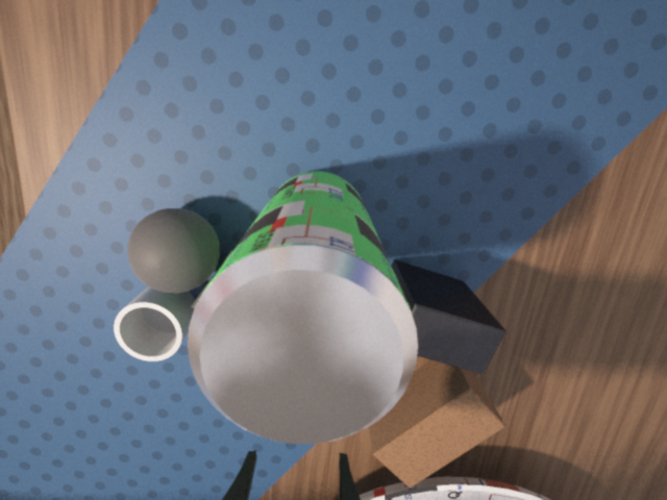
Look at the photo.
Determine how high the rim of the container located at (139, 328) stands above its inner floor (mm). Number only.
25
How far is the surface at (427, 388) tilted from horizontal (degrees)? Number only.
90
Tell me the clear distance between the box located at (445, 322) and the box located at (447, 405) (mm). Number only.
24
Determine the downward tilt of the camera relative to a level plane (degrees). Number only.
71
